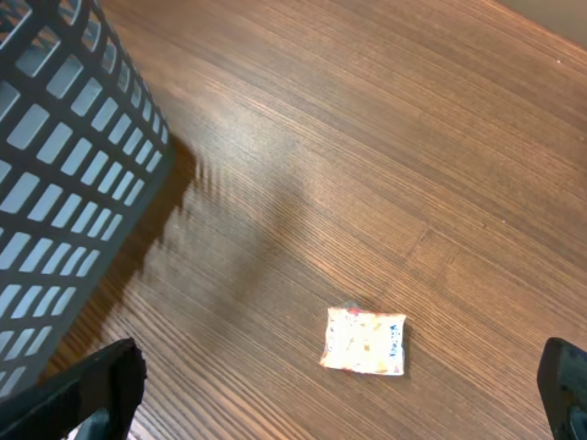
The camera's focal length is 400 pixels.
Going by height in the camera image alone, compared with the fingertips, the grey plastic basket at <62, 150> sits higher.
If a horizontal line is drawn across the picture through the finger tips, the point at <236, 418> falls below it.
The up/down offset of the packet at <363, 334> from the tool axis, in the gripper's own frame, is 16.8 centimetres down.
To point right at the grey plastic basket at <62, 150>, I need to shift 18.1 centimetres left and 0.1 centimetres up.
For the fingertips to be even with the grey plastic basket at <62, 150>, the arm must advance 17.8 centimetres.
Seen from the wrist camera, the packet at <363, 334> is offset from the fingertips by 1.9 centimetres right.
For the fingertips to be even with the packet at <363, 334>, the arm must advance 19.5 centimetres.
